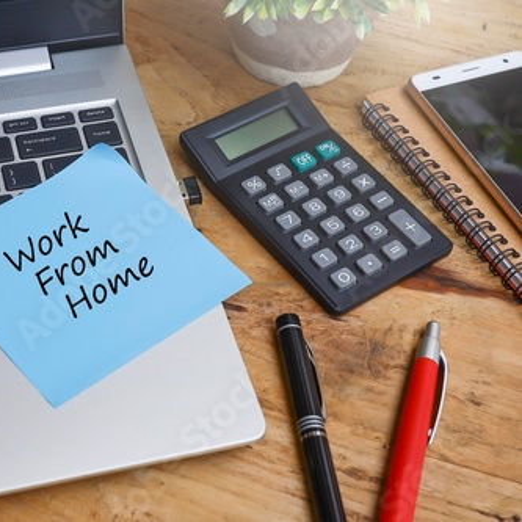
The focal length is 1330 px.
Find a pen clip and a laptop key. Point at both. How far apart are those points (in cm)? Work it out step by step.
Pen clip: at (439, 397), depth ~ 54.8 cm
Laptop key: at (49, 143), depth ~ 60.1 cm
Offset in the image plane ~ 19.7 cm
Depth offset = 60.1 - 54.8 = 5.3 cm
Straight-line distance = sqrt(offset in the image plane**2 + depth offset**2) = sqrt(19.7**2 + 5.3**2) = 20.4 cm
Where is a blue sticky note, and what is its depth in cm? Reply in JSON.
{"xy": [82, 275], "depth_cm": 56.8}
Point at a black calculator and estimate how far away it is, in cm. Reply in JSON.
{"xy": [312, 199], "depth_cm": 58.5}
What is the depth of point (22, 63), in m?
0.631
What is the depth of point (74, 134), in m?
0.604
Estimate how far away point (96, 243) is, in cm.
57.9
